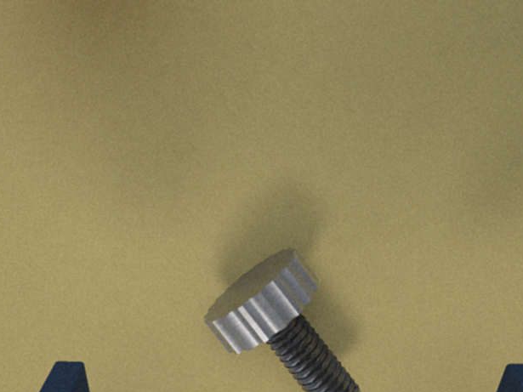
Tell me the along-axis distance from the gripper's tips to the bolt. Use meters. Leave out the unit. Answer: 0.024
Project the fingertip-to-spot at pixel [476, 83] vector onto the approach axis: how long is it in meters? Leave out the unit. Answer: 0.082
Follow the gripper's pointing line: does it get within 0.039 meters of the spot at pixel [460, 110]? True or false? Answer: false
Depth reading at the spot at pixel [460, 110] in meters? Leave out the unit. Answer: 0.170
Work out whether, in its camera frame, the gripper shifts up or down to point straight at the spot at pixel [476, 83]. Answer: up
